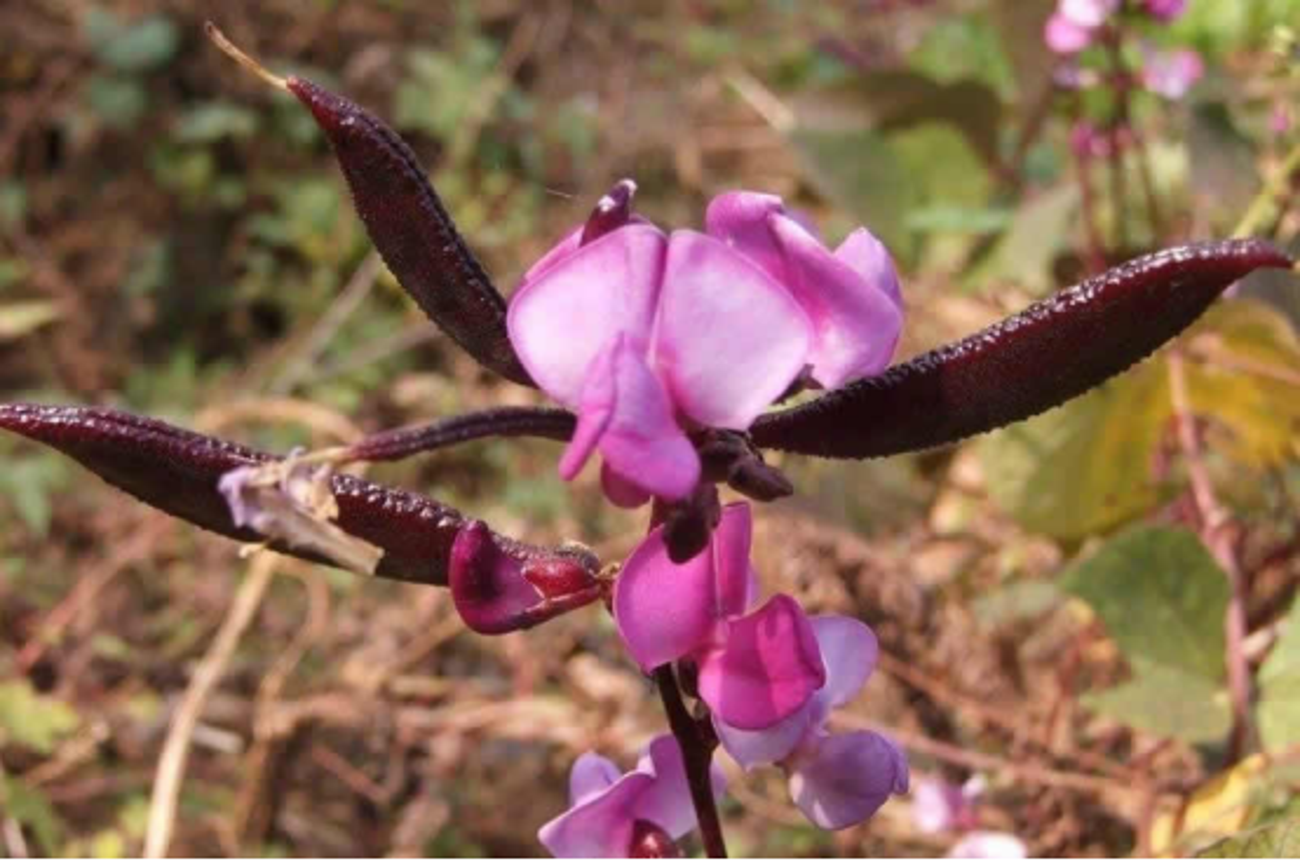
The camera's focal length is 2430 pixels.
What's the camera depth reading for the pink petal at column 726, row 334?
a: 23.3 cm
b: 3.8 cm
c: 6.9 cm
d: 12.7 cm
a
Quick one: is the pink petal at column 726, row 334 under 3 cm wide?
a: Yes
b: No
a
So how far away from us is the dark purple bean pod at column 1019, row 357 in this picture?
a: 15.8 cm
b: 36.3 cm
c: 23.9 cm
d: 10.4 cm
c
